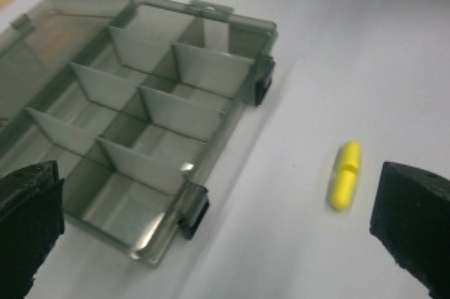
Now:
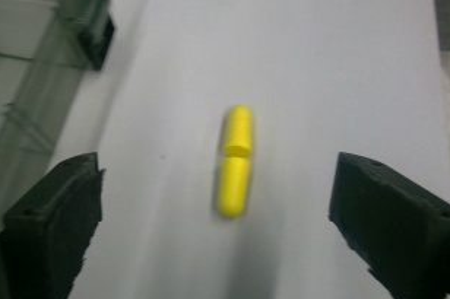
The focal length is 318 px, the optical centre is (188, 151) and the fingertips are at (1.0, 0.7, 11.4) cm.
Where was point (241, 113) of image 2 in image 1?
[353, 145]
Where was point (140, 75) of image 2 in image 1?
[283, 114]
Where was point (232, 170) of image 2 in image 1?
[344, 179]
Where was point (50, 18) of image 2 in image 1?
[247, 70]
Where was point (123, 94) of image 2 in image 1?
[270, 123]
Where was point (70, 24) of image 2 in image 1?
[255, 74]
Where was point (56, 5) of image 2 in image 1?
[252, 63]
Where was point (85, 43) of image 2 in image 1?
[259, 86]
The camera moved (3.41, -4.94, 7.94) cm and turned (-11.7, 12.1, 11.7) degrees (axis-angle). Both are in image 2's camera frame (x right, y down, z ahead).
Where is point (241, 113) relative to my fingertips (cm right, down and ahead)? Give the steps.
In image 1: (353, 145)
Lens distortion: small
Without the rotation = (353, 145) rotated by (11.7, -12.1, -11.7) degrees = (269, 57)
Disparity in y = 57 - 113 = -56 px
Pixels from centre = 57 - 151 = -94 px
Depth = (focal length * move down - pixels from centre * move ahead) / disparity = (318 * (-4.94) - (-94) * 7.94) / (-56) = (-1570.92 - (-746.36)) / (-56) = -824.56 / (-56) = 14.7 cm
Right of the camera = (x - centre x) * depth / focal length = (241 - 188) * 14.7 / 318 = 2.4 cm
Down from the camera = (y - centre y) * depth / focal length = (113 - 151) * 14.7 / 318 = -1.8 cm
Offset = (right, down, depth) - fingertips = (2.4, -1.8, 14.7) - (1.0, 0.7, 11.4) = (1.4, -2.5, 3.3) cm
Is that point where the fingertips would close? no
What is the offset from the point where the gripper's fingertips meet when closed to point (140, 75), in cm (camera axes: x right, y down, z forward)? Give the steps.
In image 1: (283, 114)
Lens distortion: small
Without the rotation = (283, 114) rotated by (11.7, -12.1, -11.7) degrees = (200, 36)
Disparity in x = 200 - 140 = 60 px
Pixels from centre = 200 - 188 = 12 px
Depth = (focal length * move right - pixels from centre * move ahead) / disparity = (318 * 3.41 - 12 * 7.94) / 60 = (1084.38 - 95.28) / 60 = 989.1 / 60 = 16.5 cm
Right of the camera = (x - centre x) * depth / focal length = (140 - 188) * 16.5 / 318 = -2.5 cm
Down from the camera = (y - centre y) * depth / focal length = (75 - 151) * 16.5 / 318 = -3.9 cm
Offset = (right, down, depth) - fingertips = (-2.5, -3.9, 16.5) - (1.0, 0.7, 11.4) = (-3.5, -4.6, 5.1) cm
Is that point where the fingertips would close? no
